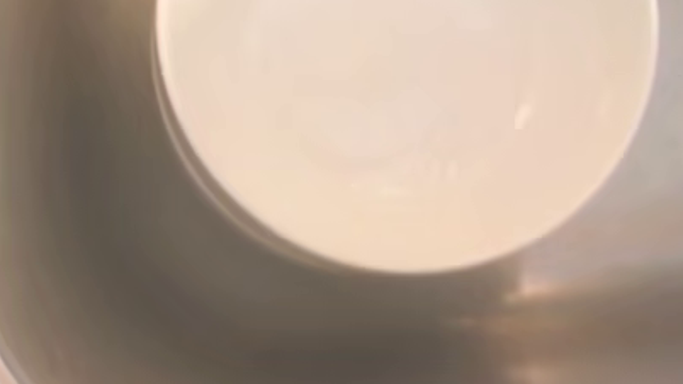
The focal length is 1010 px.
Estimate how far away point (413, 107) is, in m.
0.337
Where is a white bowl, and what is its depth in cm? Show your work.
Pixel: (406, 16)
Endpoints: (157, 37), (656, 37)
Apparent size = 656 - 157 = 499 px
Actual size ≈ 15.5 cm
Distance = focal length * actual size / apparent size = 1010 * 15.5 / 499 = 31.4 cm
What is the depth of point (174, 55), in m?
0.310
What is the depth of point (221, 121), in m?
0.317
